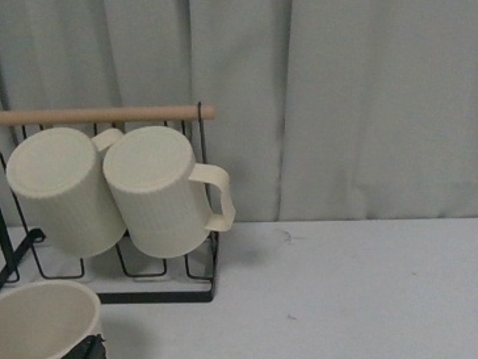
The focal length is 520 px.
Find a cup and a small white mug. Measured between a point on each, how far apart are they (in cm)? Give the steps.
Cup: pixel (155, 180), depth ~ 41.7 cm
Small white mug: pixel (21, 332), depth ~ 41.0 cm
Gap across the image ~ 15.9 cm
Depth gap = 41.7 - 41.0 = 0.7 cm
Total distance = sqrt(gap across the image**2 + depth gap**2) = sqrt(15.9**2 + 0.7**2) = 15.9 cm
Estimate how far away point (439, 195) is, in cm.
61.0
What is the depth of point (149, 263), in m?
0.55
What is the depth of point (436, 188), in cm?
60.2
